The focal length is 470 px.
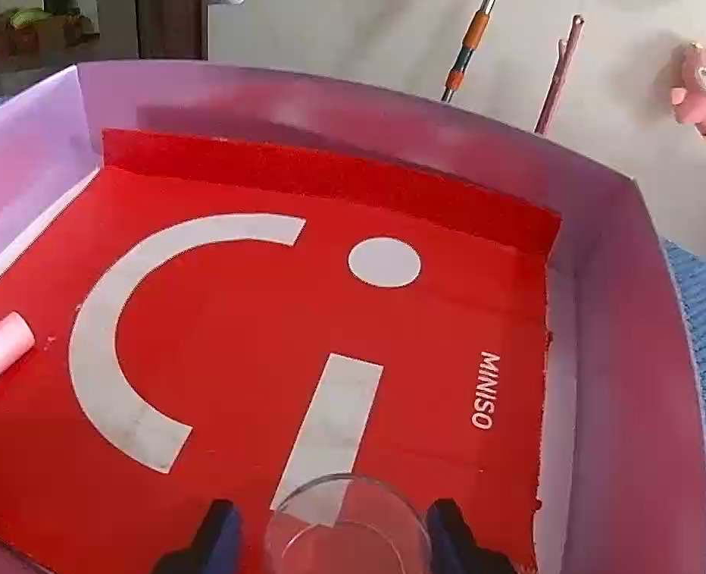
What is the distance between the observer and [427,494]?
0.136m

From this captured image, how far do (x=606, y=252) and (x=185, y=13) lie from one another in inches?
25.38

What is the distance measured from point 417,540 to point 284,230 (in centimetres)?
15.1

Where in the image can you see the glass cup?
(348, 553)

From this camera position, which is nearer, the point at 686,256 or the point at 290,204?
the point at 290,204

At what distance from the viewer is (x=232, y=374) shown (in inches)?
6.32

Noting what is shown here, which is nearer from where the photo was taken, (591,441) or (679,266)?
(591,441)

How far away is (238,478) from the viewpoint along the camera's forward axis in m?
0.133

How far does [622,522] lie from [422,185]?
16.8 cm

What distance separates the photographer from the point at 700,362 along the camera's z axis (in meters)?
0.208

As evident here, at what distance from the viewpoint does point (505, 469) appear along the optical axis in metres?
0.143

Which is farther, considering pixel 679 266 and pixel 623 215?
pixel 679 266

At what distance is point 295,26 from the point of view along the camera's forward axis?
3.718 ft

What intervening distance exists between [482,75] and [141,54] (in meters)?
0.990

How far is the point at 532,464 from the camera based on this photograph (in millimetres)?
145

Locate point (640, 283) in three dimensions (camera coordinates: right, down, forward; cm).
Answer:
(10.5, -0.7, 14.8)

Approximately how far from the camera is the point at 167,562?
77 mm

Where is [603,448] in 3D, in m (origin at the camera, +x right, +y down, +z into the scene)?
(0.085, 0.049, 0.132)
